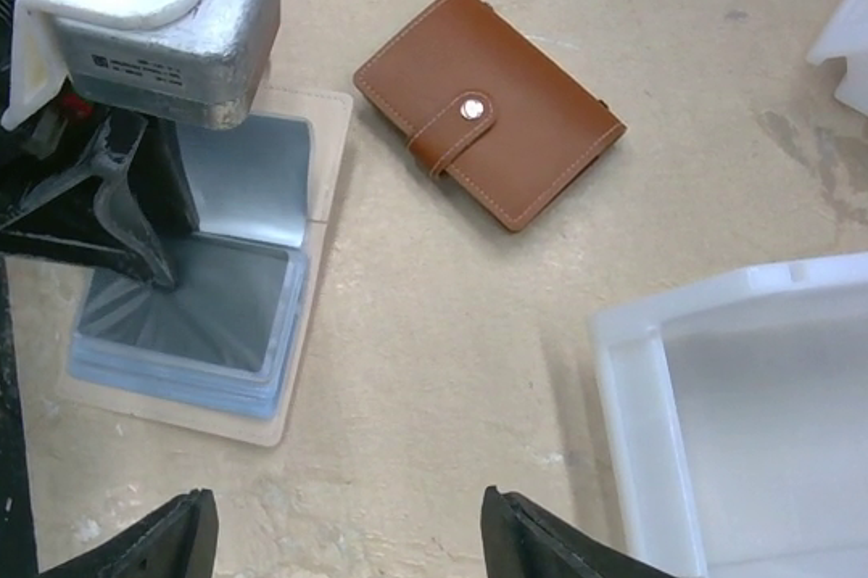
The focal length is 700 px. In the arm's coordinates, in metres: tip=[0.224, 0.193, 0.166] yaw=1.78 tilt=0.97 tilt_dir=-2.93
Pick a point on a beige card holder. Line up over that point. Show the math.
Beige card holder: at (319, 107)
Where the gripper would land: (355, 471)
Error right in the picture ~ -0.018 m
Error up in the picture ~ 0.172 m
Picture right, in the arm's axes = (cos(yaw), sin(yaw)) = (cos(1.78), sin(1.78)) = (-0.208, 0.978)
Picture up, in the arm's axes = (-sin(yaw), cos(yaw)) = (-0.978, -0.208)
Move = error right * picture right + error up * picture up = -0.018 * (-0.208, 0.978) + 0.172 * (-0.978, -0.208) = (-0.164, -0.053) m
Goal = tip + move = (0.224, 0.193) + (-0.164, -0.053) = (0.060, 0.140) m
Distance to move = sqrt((-0.164)**2 + (-0.053)**2) = 0.172 m
Lined up before the move (within 0.02 m)? 0.172 >= 0.02, so no
